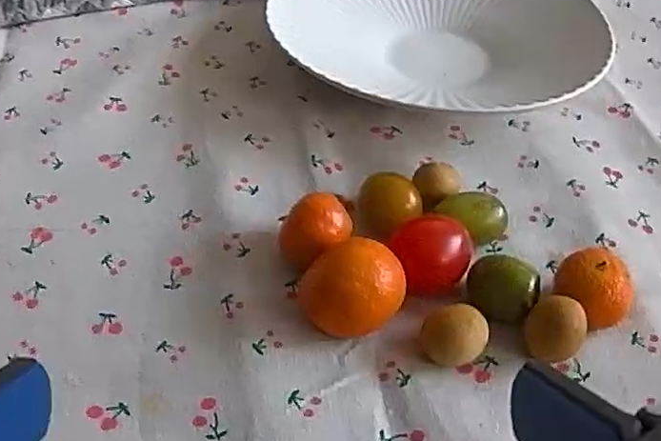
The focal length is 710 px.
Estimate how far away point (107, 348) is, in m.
0.298
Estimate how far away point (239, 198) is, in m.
0.358
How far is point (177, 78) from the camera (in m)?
0.440
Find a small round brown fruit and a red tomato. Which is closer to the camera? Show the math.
Small round brown fruit: at (451, 334), depth ≈ 27.6 cm
Red tomato: at (430, 244), depth ≈ 30.3 cm
Compare the depths: 27.6 < 30.3
Closer to the camera: small round brown fruit
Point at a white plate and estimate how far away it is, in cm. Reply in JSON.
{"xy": [398, 21], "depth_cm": 46.9}
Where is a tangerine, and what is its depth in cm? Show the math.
Position in the image: (350, 288)
Edge pixels: (315, 326), (391, 250)
Apparent span = √((391 - 315)² + (326 - 250)²) = 107 px
Real span ≈ 4.4 cm
Depth = focal length · real span / apparent span = 710 · 4.4 / 107 = 29.2 cm
